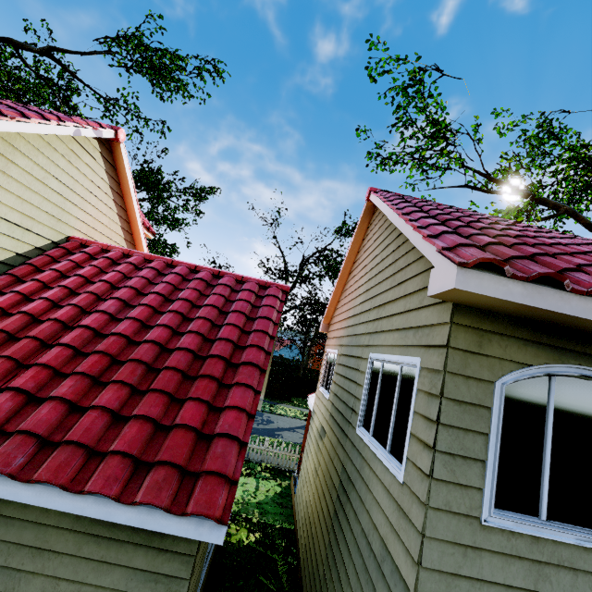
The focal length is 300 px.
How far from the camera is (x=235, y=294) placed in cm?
655

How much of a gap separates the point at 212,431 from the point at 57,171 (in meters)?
6.37

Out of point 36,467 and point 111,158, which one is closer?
point 36,467

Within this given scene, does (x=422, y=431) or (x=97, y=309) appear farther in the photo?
(x=97, y=309)

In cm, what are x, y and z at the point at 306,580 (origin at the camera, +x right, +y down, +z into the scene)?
(22, 596, 620)

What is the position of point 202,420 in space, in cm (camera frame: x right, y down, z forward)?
(-126, 167, 398)

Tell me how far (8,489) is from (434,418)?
14.7 ft

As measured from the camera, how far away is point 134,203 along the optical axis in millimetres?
8773

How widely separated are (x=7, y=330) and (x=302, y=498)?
8293mm

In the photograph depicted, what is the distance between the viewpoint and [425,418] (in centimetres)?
313

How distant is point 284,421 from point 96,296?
19.5 m

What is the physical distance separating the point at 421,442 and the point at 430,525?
2.28ft

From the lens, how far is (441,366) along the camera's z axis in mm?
3018

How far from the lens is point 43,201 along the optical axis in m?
6.09

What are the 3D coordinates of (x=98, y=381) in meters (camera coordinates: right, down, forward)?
(-2.80, 1.21, 4.20)

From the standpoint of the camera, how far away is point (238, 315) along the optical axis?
5824 mm

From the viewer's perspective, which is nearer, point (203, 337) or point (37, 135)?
point (203, 337)

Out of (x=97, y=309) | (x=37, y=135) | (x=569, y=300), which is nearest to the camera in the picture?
(x=569, y=300)

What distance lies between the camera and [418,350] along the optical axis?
3.62 metres

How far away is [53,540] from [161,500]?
1.64 m

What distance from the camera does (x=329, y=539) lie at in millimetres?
5344

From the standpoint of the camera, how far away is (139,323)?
5180 mm

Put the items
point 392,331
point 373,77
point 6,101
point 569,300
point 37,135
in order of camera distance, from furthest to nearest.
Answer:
1. point 373,77
2. point 6,101
3. point 37,135
4. point 392,331
5. point 569,300
